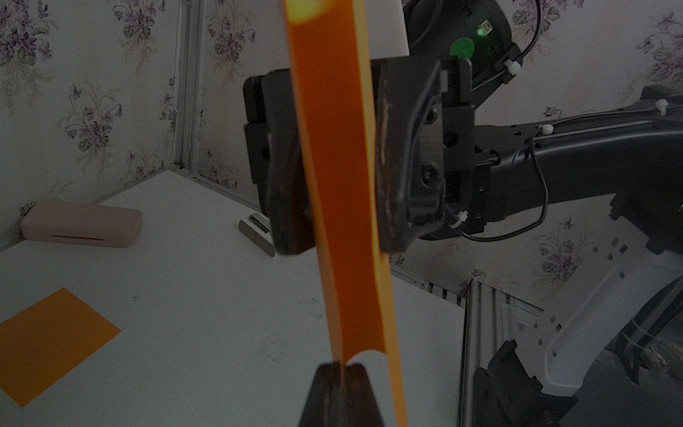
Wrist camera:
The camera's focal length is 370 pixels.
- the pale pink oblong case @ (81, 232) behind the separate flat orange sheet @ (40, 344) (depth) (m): 0.13
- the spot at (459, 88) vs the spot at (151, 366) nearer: spot at (459, 88)
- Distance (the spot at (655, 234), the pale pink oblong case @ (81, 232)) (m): 0.76
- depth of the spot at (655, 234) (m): 0.34
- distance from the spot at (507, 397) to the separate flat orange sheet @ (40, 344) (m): 0.59
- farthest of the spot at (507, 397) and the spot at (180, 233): spot at (180, 233)
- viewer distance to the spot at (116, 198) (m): 0.73
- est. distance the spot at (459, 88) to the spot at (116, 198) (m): 0.76
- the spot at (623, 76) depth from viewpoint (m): 0.57
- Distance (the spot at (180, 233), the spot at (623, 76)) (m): 0.81
